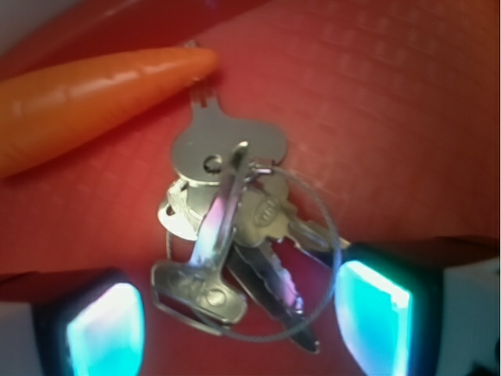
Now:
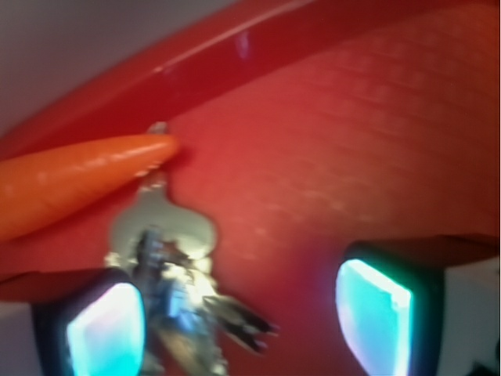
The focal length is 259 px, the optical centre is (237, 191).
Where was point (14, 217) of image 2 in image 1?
[23, 146]
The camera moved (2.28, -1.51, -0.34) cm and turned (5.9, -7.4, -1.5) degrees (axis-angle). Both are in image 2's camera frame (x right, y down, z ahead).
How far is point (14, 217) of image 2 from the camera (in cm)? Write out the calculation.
Match in image 1: (23, 146)
Lens distortion: too large to triangulate
Estimated depth: about 7.8 cm
